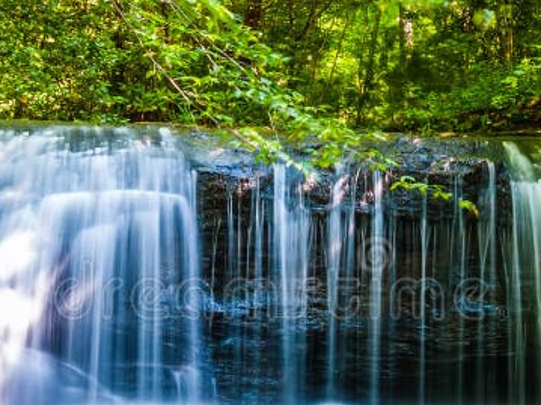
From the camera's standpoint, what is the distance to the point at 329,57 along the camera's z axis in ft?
59.2

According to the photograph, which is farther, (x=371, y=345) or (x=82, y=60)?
(x=371, y=345)

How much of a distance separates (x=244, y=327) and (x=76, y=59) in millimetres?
5092

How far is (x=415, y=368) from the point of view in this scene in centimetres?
1014

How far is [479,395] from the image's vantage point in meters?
10.1

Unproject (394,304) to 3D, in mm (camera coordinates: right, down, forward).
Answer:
(1652, 1375, 10101)

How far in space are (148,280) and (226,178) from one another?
168 cm

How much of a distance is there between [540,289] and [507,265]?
21.6 inches

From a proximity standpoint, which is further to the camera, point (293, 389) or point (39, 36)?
point (293, 389)

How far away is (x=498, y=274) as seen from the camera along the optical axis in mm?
10035

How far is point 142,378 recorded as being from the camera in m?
9.48

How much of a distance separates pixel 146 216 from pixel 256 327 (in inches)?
80.1

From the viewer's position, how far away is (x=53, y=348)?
9.21 metres

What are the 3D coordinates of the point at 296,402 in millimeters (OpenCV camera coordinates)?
(335, 2633, 9816)

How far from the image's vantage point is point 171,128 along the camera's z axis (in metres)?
10.9

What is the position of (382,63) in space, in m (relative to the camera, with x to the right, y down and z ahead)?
(2.50, -3.08, 17.48)

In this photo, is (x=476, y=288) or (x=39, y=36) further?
(x=476, y=288)

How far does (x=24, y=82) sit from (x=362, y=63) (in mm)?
12700

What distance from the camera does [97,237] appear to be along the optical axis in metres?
9.76

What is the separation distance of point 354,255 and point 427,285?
1.05 m

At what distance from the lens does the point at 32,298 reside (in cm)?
930
